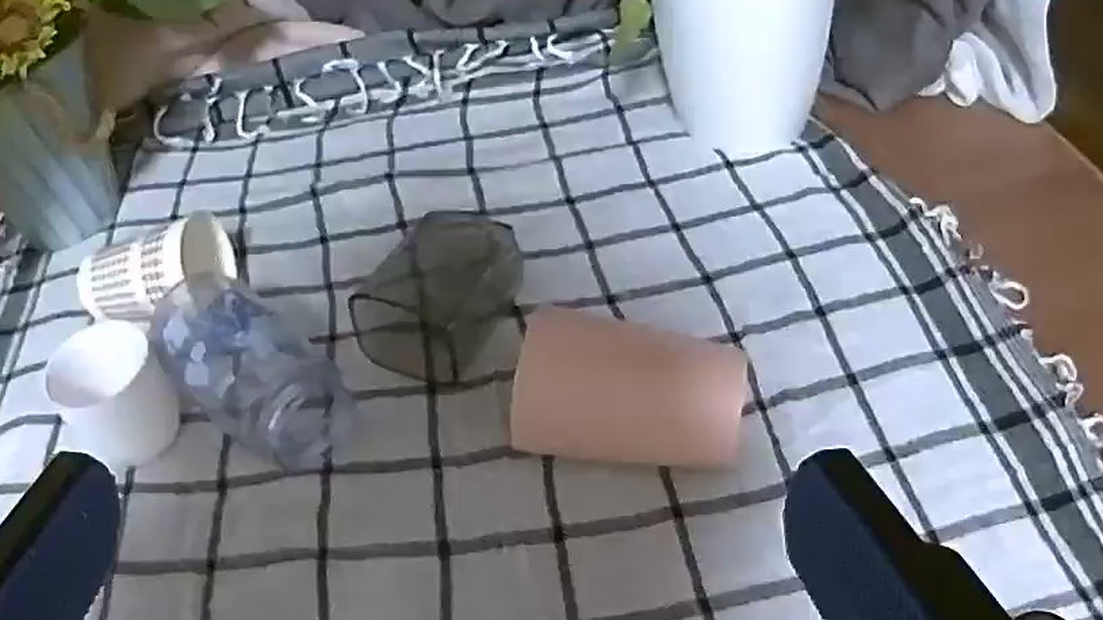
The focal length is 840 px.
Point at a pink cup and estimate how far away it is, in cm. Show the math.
Pixel: (628, 389)
Edge pixels: (515, 376), (744, 410)
Size in the image = √((744 - 515)² + (410 - 376)²) = 232 px
Physical size ≈ 10.7 cm
Distance = focal length · physical size / size in the image = 840 · 10.7 / 232 = 38.7 cm
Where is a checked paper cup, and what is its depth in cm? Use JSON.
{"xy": [156, 267], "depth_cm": 50.6}
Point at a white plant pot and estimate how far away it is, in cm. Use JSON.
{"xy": [750, 48], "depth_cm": 52.9}
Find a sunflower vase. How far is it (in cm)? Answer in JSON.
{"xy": [53, 157], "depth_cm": 59.3}
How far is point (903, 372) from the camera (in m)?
0.407
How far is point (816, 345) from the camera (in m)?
0.436
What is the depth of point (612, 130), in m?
0.644
